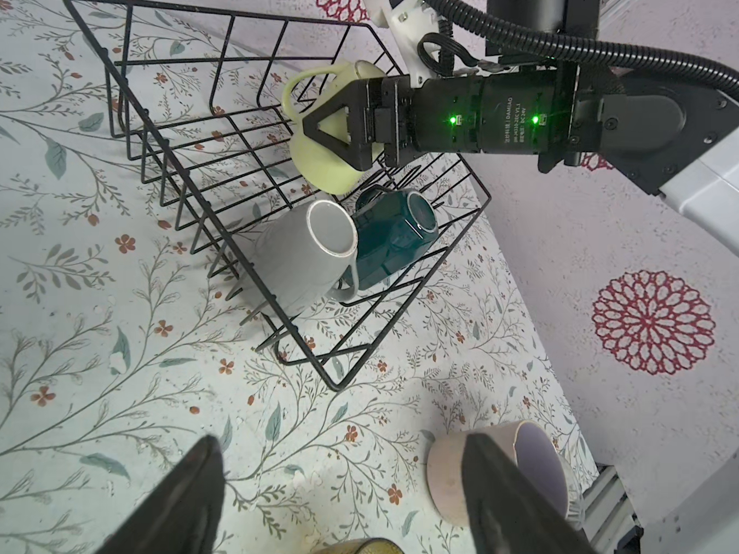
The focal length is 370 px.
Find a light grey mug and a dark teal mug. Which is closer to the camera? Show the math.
Light grey mug: pixel (304, 252), depth ≈ 29.7 cm
Dark teal mug: pixel (396, 219), depth ≈ 37.8 cm
Compare the depths: 29.7 < 37.8
Closer to the camera: light grey mug
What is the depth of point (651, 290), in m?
0.66
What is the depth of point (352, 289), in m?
0.38
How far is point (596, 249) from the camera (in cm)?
72.2
